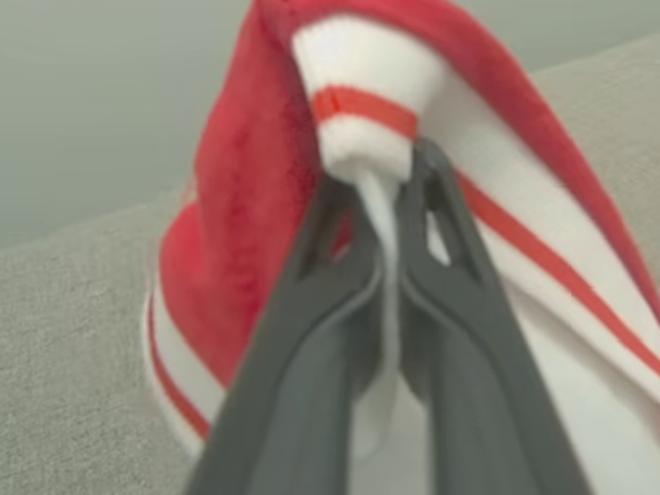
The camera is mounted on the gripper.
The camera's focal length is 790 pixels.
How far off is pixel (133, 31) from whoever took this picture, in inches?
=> 28.1 in
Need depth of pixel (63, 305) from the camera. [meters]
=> 0.366 m
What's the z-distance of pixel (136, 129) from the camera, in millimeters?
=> 774 mm
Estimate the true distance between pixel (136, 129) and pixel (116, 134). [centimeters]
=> 1.9 cm
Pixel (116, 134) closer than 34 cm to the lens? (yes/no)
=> no
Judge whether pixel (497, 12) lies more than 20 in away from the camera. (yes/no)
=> yes
